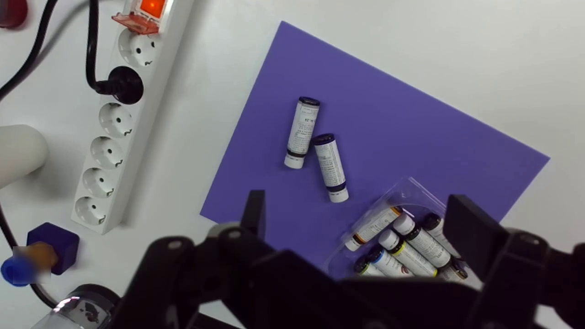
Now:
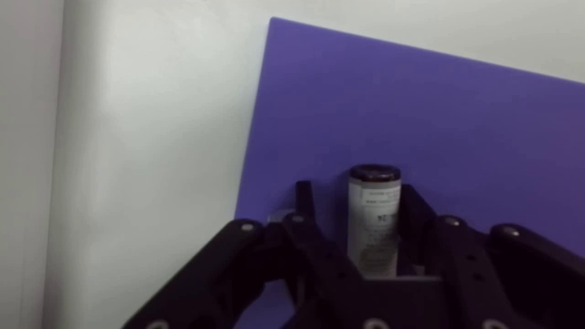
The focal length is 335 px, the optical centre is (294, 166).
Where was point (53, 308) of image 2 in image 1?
[157, 125]
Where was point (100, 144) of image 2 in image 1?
[195, 56]
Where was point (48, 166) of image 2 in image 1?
[172, 60]
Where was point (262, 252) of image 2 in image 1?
on the gripper
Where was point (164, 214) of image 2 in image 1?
[215, 95]
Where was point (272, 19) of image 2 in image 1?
[282, 22]
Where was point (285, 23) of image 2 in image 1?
[287, 24]
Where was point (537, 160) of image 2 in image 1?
[384, 116]
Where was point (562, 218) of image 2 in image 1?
[390, 146]
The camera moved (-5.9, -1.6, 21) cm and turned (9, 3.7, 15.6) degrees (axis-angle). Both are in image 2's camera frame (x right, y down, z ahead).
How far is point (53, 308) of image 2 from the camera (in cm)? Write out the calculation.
In image 1: (157, 125)
Lens distortion: small
Corrected for the turn = (157, 125) rotated by (-9, -3.7, -15.6) degrees = (132, 219)
Disparity in y = 219 − 308 = -89 px
Pixels from centre = 219 − 166 = 53 px
Depth = (focal length × move down − pixels from centre × move ahead) / disparity = (335 × (-1.6) − 53 × 21) / (-89) = (-536 − 1113) / (-89) = -1649 / (-89) = 18.5 cm
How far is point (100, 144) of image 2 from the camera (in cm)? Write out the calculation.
In image 1: (195, 56)
Lens distortion: small
Corrected for the turn = (195, 56) rotated by (-9, -3.7, -15.6) degrees = (156, 142)
Disparity in x = 156 − 100 = 56 px
Pixels from centre = 156 − 294 = -138 px
Depth = (focal length × move right − pixels from centre × move ahead) / disparity = (335 × (-5.9) − (-138) × 21) / 56 = (-1976.5 − (-2898)) / 56 = 921.5 / 56 = 16.5 cm
